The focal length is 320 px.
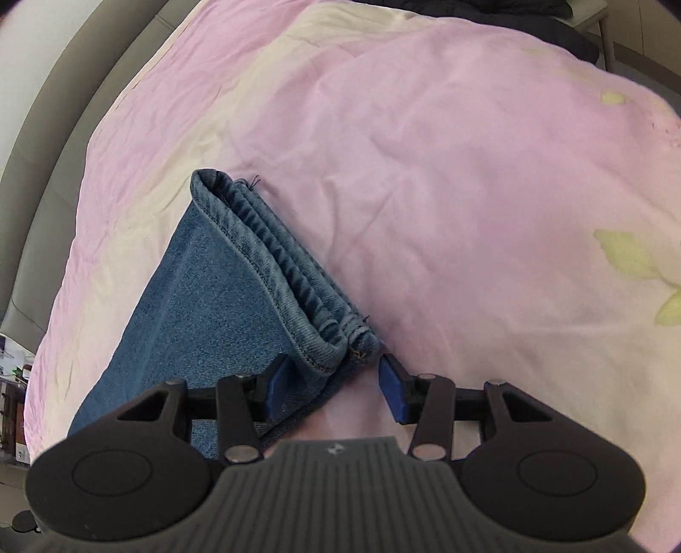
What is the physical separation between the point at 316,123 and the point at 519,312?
18.8 centimetres

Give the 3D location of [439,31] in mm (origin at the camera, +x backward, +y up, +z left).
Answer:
(-180, 195, -76)

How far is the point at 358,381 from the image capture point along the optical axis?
135 millimetres

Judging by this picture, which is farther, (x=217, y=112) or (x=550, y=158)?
(x=217, y=112)

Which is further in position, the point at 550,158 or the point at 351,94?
the point at 351,94

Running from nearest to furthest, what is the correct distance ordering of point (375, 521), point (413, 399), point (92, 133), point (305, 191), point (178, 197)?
point (375, 521) < point (413, 399) < point (305, 191) < point (178, 197) < point (92, 133)

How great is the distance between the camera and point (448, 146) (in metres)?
0.146

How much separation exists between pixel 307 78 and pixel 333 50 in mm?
39

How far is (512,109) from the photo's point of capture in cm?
12.4

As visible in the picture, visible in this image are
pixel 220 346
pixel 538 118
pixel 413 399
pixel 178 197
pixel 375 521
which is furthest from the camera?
pixel 178 197

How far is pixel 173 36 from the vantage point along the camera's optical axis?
50.3 centimetres

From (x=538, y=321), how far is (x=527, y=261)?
0.024m

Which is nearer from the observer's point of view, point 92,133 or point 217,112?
point 217,112

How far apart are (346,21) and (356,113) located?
212 millimetres

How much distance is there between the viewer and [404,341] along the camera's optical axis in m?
0.136

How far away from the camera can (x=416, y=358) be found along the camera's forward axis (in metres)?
0.131

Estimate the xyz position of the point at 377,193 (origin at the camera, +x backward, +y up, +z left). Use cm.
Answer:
(-16.8, 4.9, -2.0)

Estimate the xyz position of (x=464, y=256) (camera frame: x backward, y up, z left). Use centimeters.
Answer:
(-12.8, 1.2, -5.2)

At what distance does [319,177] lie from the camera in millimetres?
198

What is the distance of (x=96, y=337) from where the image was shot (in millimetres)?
368

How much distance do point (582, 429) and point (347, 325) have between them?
9.6 cm

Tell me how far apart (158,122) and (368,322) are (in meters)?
0.549

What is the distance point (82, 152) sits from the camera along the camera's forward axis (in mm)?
673
